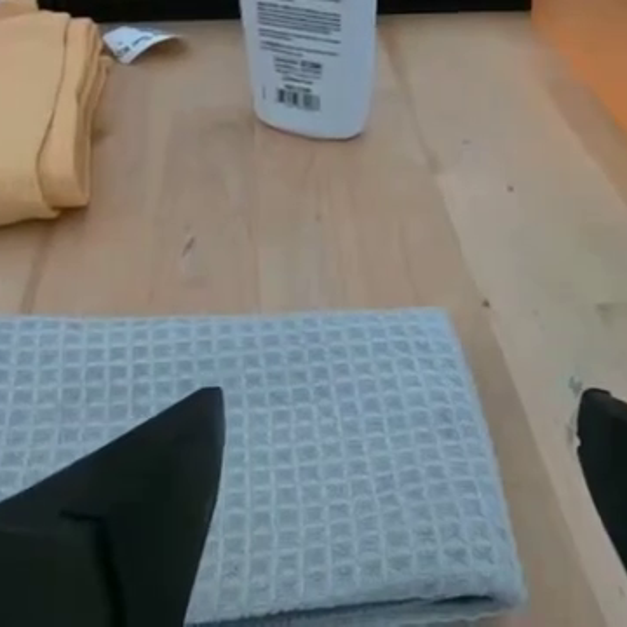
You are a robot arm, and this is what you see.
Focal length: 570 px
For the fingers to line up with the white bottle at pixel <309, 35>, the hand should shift 33 millimeters left.
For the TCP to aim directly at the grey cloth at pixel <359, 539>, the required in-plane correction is 9 millimeters left and 53 millimeters down.
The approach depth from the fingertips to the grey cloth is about 26 millimeters.
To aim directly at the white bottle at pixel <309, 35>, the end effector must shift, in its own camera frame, up.
